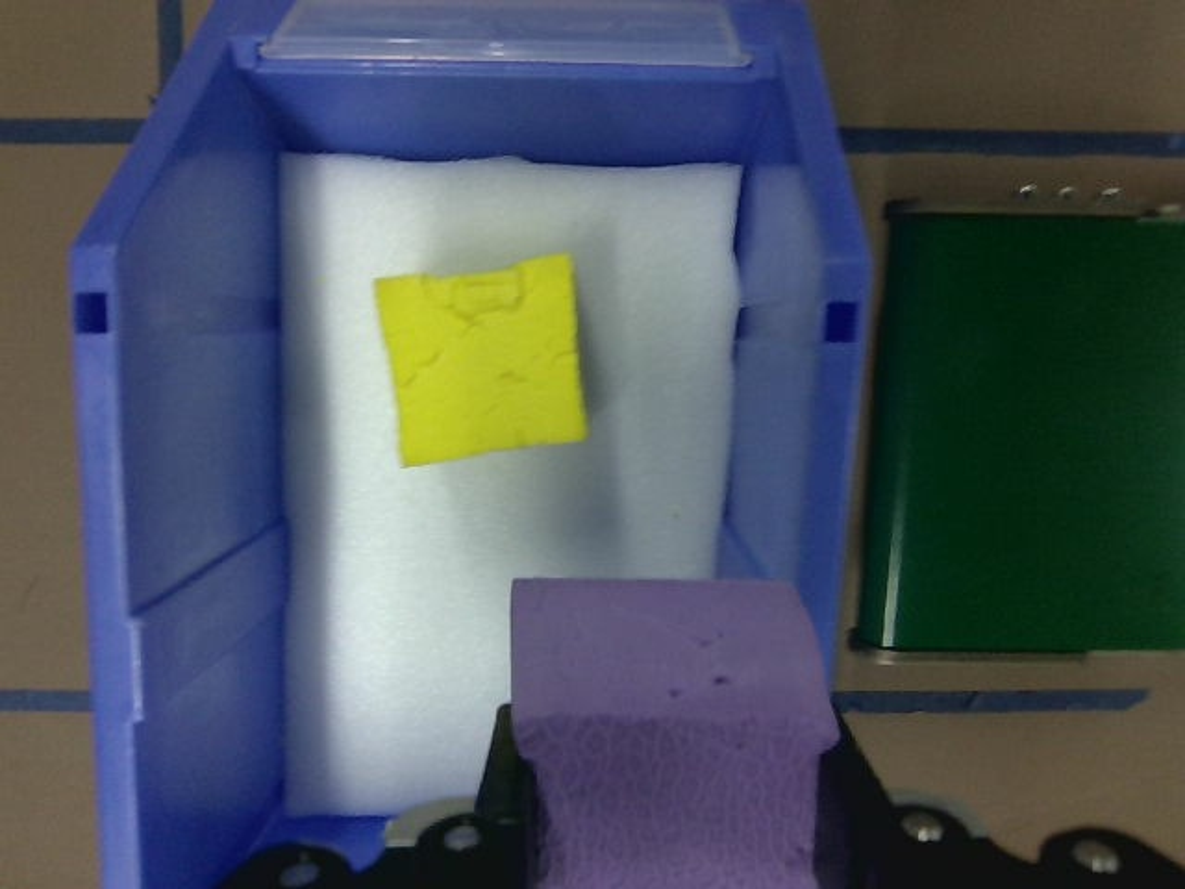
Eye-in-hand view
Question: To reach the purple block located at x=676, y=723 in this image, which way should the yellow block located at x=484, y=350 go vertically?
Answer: down

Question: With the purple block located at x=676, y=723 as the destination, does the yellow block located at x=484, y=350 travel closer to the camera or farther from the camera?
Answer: closer

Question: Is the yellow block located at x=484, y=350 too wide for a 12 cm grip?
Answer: Nope

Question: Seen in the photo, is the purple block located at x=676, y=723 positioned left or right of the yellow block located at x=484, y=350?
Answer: right

